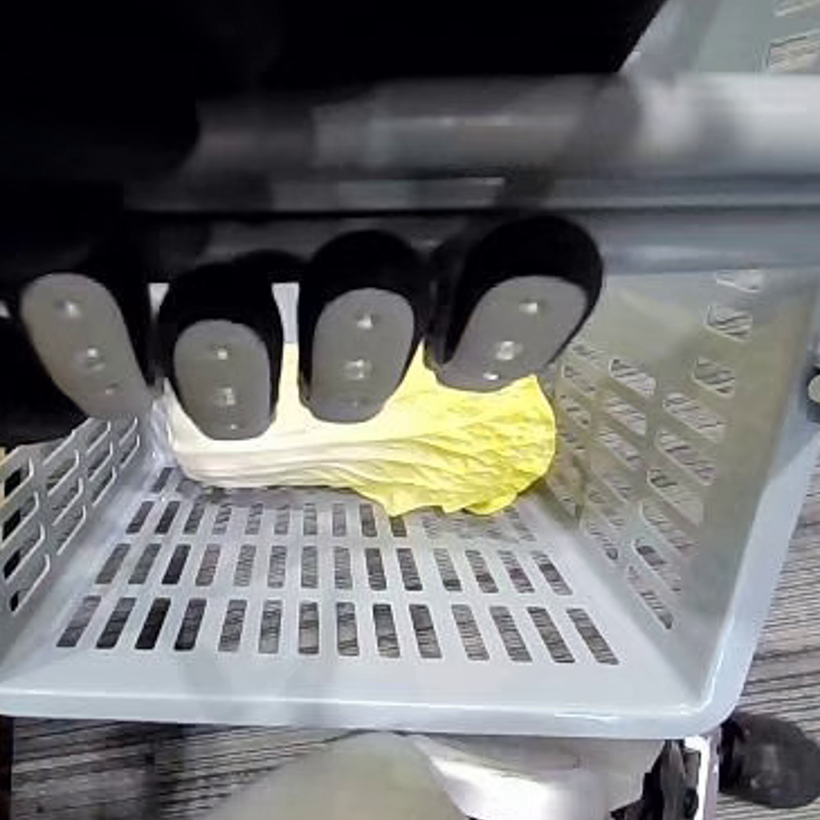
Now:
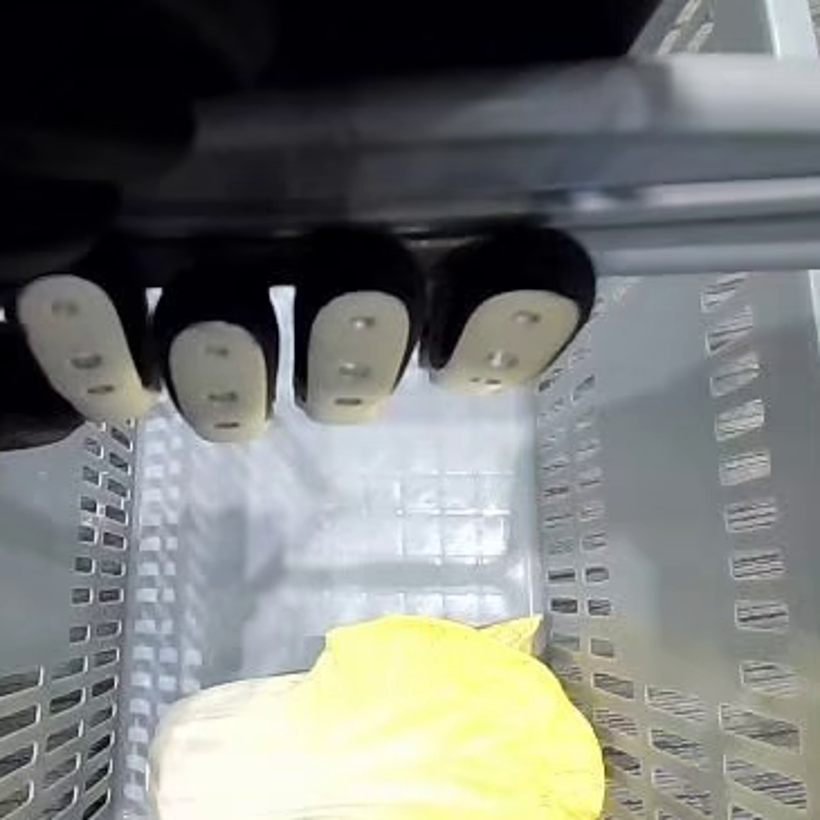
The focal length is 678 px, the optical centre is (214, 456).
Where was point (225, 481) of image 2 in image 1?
hidden
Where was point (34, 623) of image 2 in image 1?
hidden
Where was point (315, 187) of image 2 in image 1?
on the gripper
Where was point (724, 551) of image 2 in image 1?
hidden
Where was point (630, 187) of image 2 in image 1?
on the gripper
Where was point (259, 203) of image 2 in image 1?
on the gripper
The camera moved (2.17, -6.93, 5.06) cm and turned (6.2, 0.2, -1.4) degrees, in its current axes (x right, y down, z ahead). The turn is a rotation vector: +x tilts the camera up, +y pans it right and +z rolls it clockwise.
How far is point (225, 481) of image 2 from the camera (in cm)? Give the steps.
In image 1: hidden, so can't triangulate
Depth by eye ≈ 37.3 cm
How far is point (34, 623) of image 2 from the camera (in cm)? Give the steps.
In image 1: hidden, so can't triangulate
Depth by eye ≈ 27.2 cm
